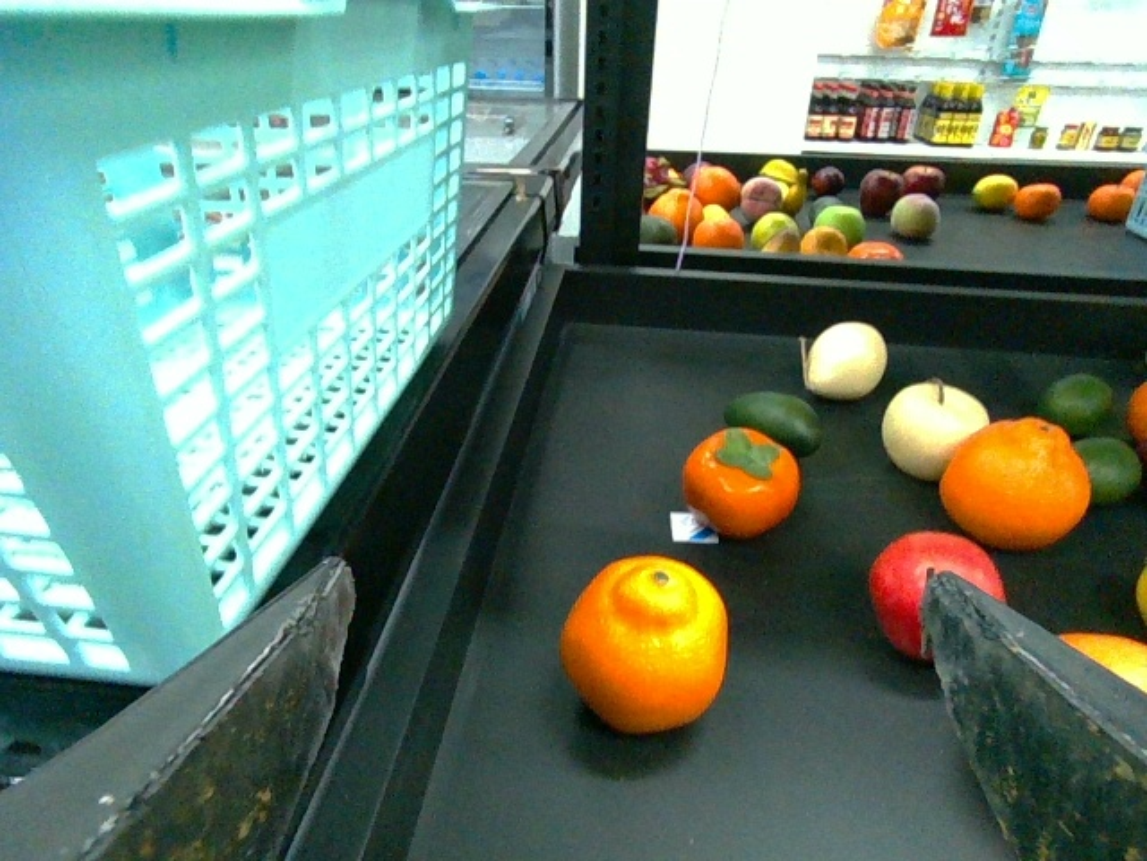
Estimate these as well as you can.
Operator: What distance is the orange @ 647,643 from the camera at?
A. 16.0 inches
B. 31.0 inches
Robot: A
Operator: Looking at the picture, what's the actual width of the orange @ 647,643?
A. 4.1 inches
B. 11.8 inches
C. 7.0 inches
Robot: A
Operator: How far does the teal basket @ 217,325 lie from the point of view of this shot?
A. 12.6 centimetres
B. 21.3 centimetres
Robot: B
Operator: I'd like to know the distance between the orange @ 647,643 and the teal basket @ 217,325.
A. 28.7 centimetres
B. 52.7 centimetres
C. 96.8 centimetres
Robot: A
